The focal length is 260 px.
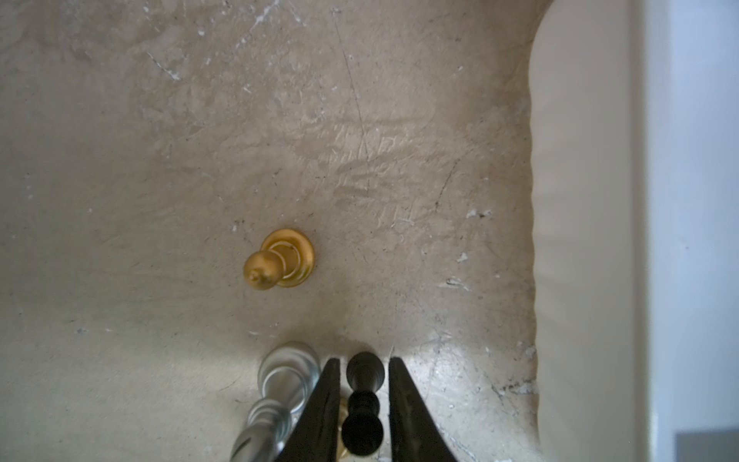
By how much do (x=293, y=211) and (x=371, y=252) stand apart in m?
0.042

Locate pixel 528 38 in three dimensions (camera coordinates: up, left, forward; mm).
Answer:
(82, -75, 120)

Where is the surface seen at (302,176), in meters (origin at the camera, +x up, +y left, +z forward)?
(0.023, 0.031, 0.124)

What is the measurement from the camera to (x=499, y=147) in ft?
0.400

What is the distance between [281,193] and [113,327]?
104 millimetres

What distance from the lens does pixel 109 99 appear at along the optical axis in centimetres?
12.4

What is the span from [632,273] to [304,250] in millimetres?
105

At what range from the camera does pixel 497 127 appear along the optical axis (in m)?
0.121

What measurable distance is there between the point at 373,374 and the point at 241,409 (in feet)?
0.230

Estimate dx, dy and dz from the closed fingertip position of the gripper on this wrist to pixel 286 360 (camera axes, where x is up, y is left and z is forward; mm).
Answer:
(-5, 36, 20)

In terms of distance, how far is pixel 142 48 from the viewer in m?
0.123

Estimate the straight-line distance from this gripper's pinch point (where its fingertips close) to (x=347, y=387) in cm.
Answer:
4.0

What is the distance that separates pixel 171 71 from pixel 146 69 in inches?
0.48

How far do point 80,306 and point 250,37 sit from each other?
0.148 metres

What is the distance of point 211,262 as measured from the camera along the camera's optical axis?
0.126m

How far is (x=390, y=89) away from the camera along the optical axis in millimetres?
122

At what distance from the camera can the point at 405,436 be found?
6.4 centimetres

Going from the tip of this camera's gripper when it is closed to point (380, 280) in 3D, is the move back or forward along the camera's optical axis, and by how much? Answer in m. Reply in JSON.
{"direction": "forward", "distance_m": 0.030}

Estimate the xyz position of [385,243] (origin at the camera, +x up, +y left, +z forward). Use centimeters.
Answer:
(-0.7, -0.9, 12.4)

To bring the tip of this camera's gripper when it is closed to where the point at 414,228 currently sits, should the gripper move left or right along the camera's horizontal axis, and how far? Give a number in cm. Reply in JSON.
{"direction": "right", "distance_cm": 2.3}

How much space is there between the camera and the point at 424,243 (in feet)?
0.407

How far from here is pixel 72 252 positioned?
0.415 ft
